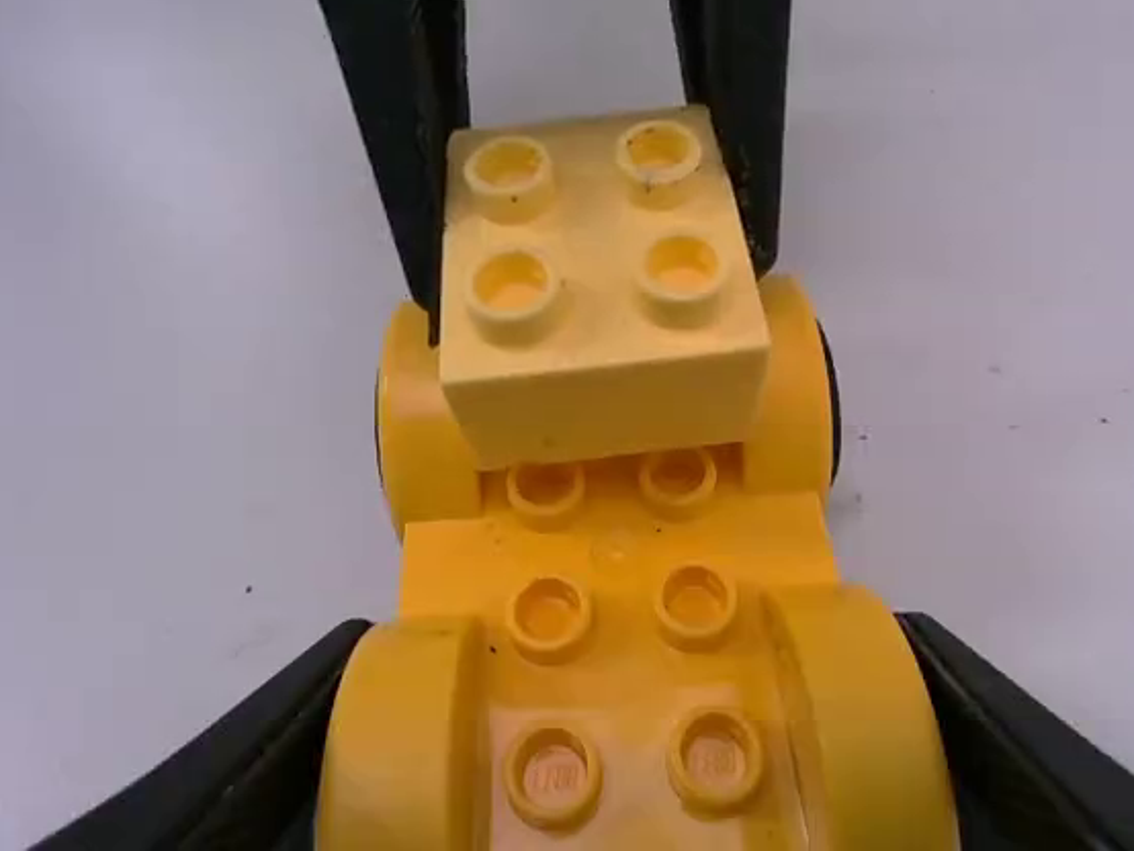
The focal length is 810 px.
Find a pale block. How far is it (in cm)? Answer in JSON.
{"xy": [598, 279], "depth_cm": 8.5}
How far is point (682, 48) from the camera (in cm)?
11.8
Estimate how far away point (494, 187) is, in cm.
9.3
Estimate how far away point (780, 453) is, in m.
0.10
